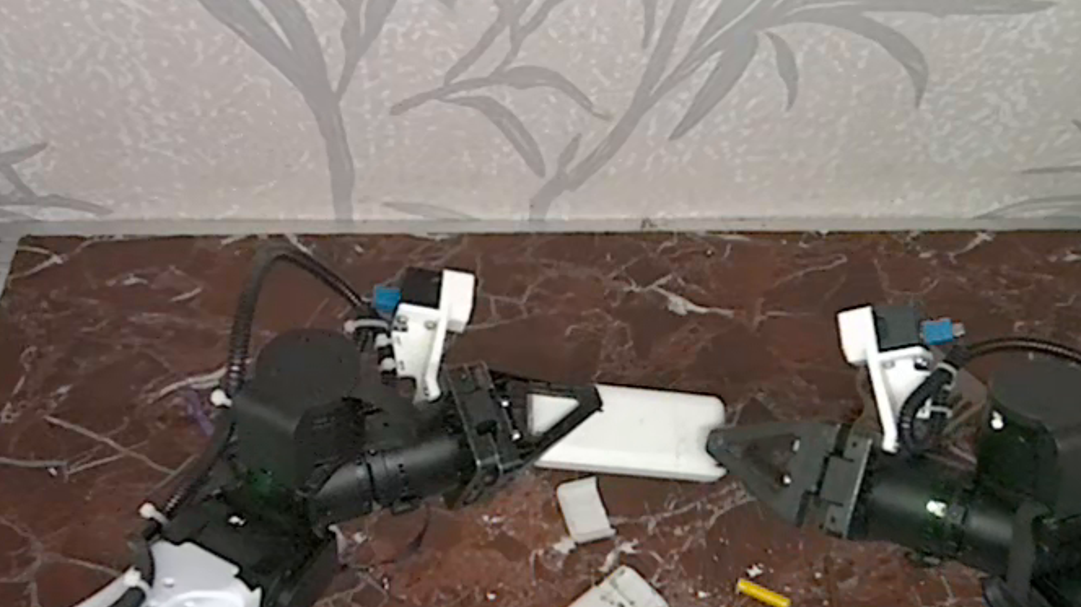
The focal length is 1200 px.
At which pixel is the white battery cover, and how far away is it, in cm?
(583, 506), 103.7 cm
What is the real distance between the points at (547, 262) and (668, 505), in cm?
30.6
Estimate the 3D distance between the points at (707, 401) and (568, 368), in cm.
36.6
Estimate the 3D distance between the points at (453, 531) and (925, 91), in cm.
63.1
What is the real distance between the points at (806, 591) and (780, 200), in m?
0.462
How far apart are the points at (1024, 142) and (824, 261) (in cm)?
23.4
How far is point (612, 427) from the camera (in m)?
0.772
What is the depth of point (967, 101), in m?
1.185
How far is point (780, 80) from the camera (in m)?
1.161
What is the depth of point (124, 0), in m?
1.082
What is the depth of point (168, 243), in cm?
125.7
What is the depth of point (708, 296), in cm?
119.6
